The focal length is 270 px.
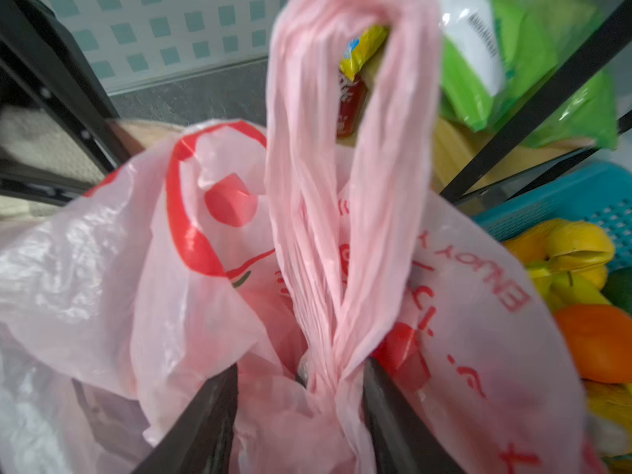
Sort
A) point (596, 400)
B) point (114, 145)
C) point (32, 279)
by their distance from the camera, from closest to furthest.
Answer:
1. point (32, 279)
2. point (114, 145)
3. point (596, 400)

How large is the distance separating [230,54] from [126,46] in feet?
0.615

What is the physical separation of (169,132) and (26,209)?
64mm

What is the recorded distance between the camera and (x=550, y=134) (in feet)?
0.734

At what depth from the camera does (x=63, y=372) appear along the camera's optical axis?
0.276 feet

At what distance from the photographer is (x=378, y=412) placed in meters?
0.078

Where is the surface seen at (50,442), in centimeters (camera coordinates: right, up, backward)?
(-8.8, -6.4, -8.4)

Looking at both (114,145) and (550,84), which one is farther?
(550,84)

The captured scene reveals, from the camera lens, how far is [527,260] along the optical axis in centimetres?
34.6

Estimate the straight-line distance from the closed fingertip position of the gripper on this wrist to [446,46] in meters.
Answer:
0.165

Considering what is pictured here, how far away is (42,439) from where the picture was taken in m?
0.084

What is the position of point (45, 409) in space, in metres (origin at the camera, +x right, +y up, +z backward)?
(-0.092, -0.055, -0.086)

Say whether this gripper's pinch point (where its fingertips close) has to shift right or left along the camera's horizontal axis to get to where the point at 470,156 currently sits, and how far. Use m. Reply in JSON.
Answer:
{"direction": "right", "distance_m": 0.131}

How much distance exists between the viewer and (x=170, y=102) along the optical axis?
446 millimetres

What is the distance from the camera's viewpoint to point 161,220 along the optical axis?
8.0 cm

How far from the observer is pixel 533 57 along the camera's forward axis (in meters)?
0.146

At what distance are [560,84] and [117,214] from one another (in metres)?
0.190

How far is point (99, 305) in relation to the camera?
8.3 centimetres

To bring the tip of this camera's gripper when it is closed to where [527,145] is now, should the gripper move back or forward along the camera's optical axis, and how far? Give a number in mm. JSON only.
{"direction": "forward", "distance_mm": 137}

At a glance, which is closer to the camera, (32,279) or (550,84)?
(32,279)

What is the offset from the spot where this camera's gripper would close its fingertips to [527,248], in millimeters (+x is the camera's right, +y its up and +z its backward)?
(270, 34, -255)

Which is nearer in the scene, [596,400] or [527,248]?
[596,400]

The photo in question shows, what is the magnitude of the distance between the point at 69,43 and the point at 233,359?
133mm

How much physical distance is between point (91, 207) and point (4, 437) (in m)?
0.075

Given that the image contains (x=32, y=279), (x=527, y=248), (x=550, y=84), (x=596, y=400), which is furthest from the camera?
(x=527, y=248)

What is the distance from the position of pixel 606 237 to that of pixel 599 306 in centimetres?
8.2

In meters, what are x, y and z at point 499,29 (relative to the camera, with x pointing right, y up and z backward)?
(0.091, 0.097, -0.135)
